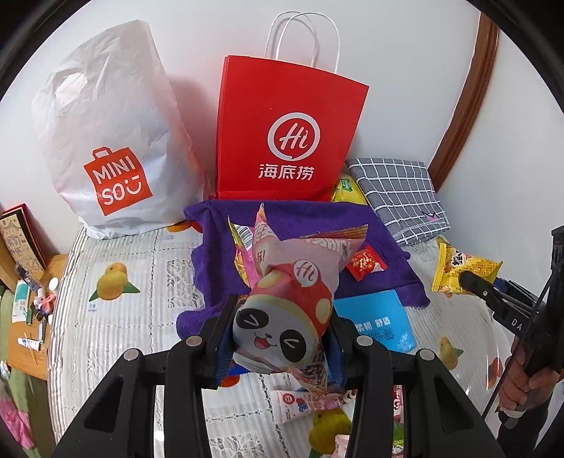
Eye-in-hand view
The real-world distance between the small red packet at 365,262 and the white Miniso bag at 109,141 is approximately 40.8cm.
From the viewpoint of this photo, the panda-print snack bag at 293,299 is 7.7cm away.
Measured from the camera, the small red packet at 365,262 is 33.2cm away.
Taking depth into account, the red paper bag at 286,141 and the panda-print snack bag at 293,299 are 29.1cm apart.
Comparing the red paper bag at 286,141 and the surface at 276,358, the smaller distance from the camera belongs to the surface at 276,358.
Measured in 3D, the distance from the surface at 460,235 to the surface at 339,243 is 73.8cm.
